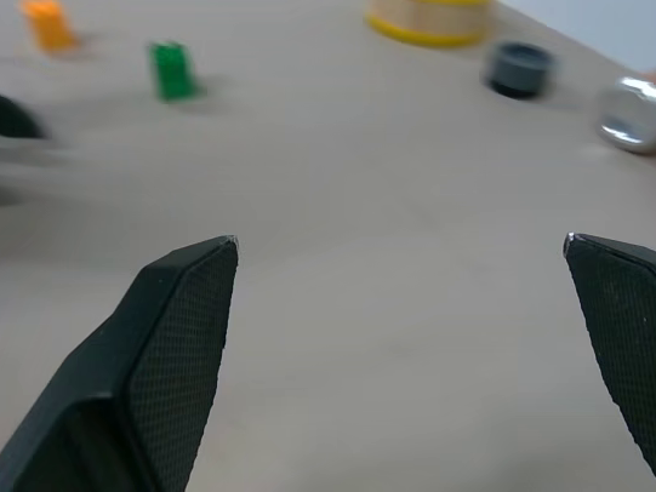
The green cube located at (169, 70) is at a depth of 40.3 cm.
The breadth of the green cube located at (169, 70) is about 3.4 cm.
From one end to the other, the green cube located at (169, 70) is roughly 4.9 cm.
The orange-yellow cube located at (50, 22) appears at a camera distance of 45.0 cm.
